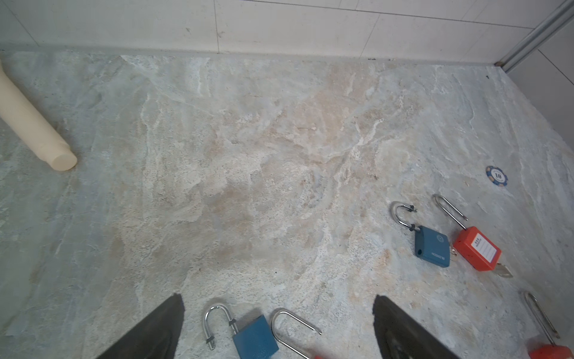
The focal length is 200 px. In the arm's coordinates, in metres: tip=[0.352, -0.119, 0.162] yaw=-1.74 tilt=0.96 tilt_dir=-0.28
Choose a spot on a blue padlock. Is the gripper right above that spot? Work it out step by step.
Blue padlock: pixel (254, 339)
Where the gripper would land: (253, 306)
Gap right in the image ≈ 0.002 m
Gap up in the image ≈ -0.028 m
Image right, in the arm's axes = (cos(yaw), sin(yaw)) = (cos(-1.74), sin(-1.74)) = (-0.168, -0.986)
Image up, in the arm's axes = (-sin(yaw), cos(yaw)) = (0.986, -0.168)
Move = gap right * image right + gap up * image up = 0.002 * (-0.168, -0.986) + (-0.028) * (0.986, -0.168) = (-0.028, 0.003) m
Target = tip + move = (0.352, -0.119) + (-0.028, 0.003) = (0.324, -0.116) m
Length of the move = sqrt((-0.028)^2 + 0.003^2) = 0.028 m
Lined up (within 0.02 m)? 0.028 >= 0.02, so no
